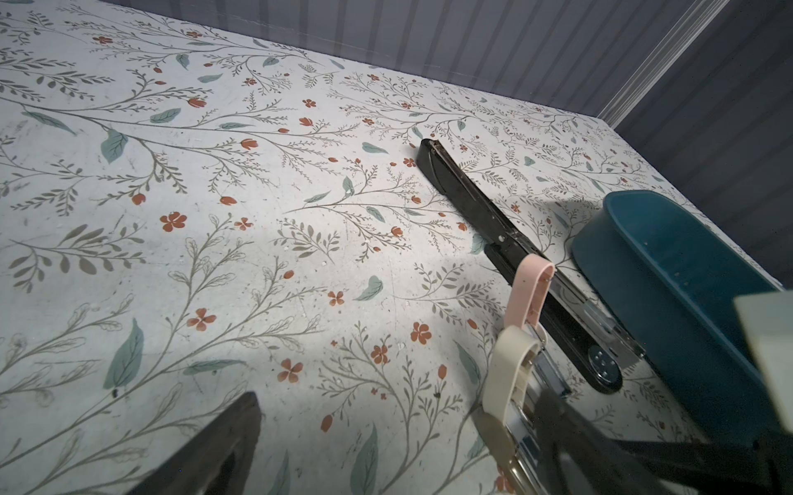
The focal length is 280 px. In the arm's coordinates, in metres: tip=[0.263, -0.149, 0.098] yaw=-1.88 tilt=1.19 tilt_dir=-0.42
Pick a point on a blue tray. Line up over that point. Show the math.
Blue tray: pixel (687, 308)
Going straight down, the gripper lands at: (351, 447)
Offset right in the image ~ 0.254 m
Offset up in the image ~ 0.086 m
Image right, in the arm's axes = (cos(yaw), sin(yaw)) = (cos(-1.88), sin(-1.88)) = (-0.304, -0.953)
Image up, in the arm's axes = (-sin(yaw), cos(yaw)) = (0.953, -0.304)
Move = offset right * image right + offset up * image up = 0.254 * (-0.304, -0.953) + 0.086 * (0.953, -0.304) = (0.005, -0.268) m
Target = tip + move = (0.263, -0.149) + (0.005, -0.268) = (0.268, -0.417) m
Distance to move = sqrt(0.005**2 + (-0.268)**2) = 0.268 m
Lined up to begin with (within 0.02 m)? 0.268 >= 0.02, so no
